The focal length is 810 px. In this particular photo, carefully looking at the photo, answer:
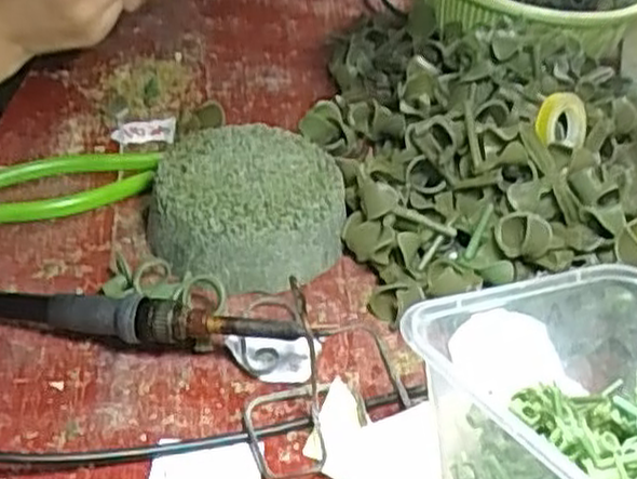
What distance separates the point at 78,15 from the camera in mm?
475

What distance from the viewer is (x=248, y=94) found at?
0.602 metres

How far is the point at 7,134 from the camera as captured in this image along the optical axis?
1.720ft

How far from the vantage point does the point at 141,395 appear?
0.376 meters

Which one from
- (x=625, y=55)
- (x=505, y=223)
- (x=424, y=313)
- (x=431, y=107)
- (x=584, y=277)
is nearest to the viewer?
(x=424, y=313)

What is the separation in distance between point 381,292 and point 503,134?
118 millimetres

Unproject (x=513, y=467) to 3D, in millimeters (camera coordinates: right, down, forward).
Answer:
(75, 88, 310)

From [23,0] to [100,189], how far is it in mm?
117

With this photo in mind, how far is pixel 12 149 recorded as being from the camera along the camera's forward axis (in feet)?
1.694

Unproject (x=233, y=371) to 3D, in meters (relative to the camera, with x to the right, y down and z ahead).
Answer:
(-0.041, 0.063, 0.389)

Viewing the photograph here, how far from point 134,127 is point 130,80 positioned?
0.067 m

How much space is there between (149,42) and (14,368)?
33.3 cm

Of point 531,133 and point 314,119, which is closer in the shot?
point 531,133

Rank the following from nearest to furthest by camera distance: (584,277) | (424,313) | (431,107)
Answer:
(424,313) < (584,277) < (431,107)

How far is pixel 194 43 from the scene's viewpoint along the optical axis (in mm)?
655

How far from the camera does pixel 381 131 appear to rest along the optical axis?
0.540 m

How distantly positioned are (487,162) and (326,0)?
379 mm

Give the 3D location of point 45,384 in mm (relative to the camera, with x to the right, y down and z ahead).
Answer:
(-126, 67, 376)

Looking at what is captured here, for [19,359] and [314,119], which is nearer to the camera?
[19,359]

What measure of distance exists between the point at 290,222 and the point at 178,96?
20.8cm

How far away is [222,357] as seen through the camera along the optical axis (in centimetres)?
39.8

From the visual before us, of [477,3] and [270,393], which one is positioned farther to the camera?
[477,3]

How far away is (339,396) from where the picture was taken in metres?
0.375
